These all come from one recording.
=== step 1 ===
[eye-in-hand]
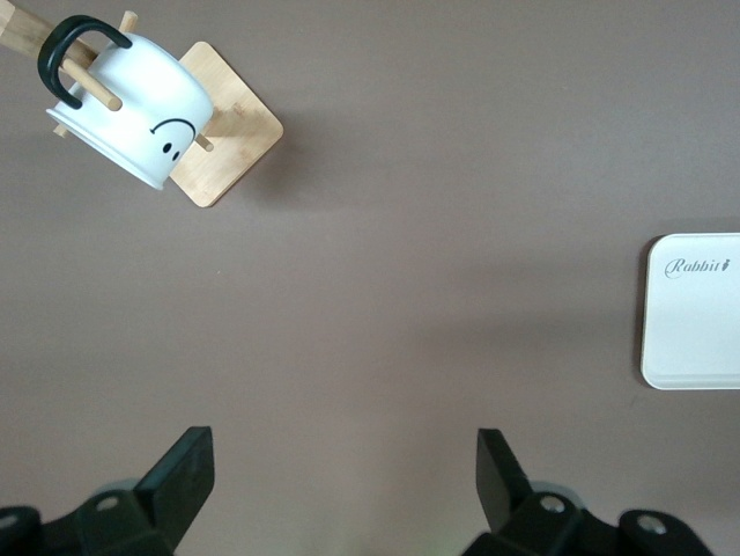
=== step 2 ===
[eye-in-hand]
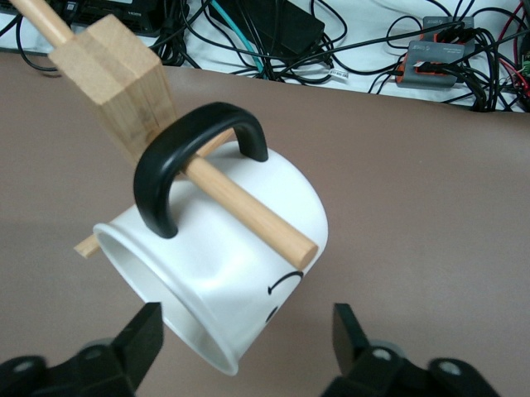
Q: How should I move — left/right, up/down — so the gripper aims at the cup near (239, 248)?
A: left by 0.1 cm, then up by 4.5 cm
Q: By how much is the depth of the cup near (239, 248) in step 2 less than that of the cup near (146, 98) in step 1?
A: 19.5 cm
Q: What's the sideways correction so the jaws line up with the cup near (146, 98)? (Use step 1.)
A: left by 15.9 cm
